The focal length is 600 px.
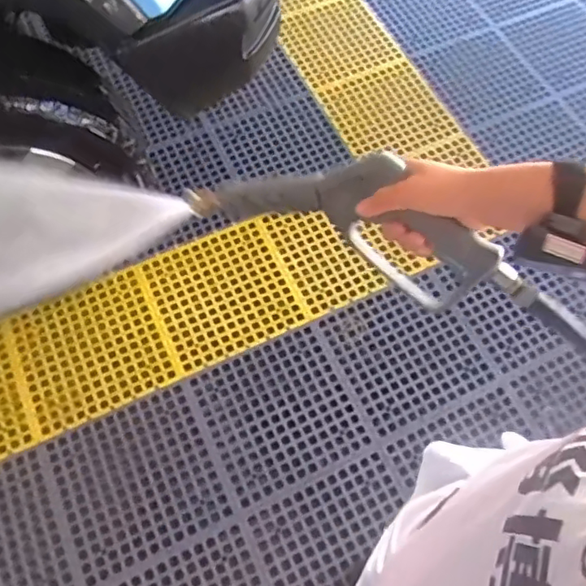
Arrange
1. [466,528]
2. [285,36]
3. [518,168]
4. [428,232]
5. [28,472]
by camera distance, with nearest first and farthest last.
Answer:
1. [466,528]
2. [518,168]
3. [428,232]
4. [28,472]
5. [285,36]

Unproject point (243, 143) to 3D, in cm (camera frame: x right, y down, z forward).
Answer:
(-16.5, -49.9, 199.2)

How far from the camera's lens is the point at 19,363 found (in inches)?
67.51

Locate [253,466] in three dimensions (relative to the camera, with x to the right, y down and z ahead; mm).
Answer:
(-99, 446, 1564)

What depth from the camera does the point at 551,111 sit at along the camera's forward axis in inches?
78.12

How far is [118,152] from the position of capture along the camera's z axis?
4.569 ft

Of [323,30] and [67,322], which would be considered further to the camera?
[323,30]

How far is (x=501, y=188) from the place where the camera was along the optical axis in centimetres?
53.1

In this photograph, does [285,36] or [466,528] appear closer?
[466,528]

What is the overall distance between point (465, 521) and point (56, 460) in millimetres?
1424

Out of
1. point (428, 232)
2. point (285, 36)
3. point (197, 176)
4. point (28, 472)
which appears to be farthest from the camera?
point (285, 36)

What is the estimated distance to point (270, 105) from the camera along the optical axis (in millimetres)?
2017

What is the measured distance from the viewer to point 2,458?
1593 mm

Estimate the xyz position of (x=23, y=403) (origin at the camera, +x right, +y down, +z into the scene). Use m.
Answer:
(-0.725, 0.296, 1.658)

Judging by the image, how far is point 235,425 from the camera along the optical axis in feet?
5.36

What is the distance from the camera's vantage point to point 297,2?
2.16m

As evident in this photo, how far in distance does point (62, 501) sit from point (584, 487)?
4.986ft

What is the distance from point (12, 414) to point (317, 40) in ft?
5.20

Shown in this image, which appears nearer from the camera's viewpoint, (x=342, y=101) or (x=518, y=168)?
(x=518, y=168)

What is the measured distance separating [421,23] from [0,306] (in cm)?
171.7

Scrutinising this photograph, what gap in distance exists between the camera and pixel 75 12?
1.13 meters

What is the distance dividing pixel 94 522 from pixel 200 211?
3.688 feet

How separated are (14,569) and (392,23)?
6.752ft
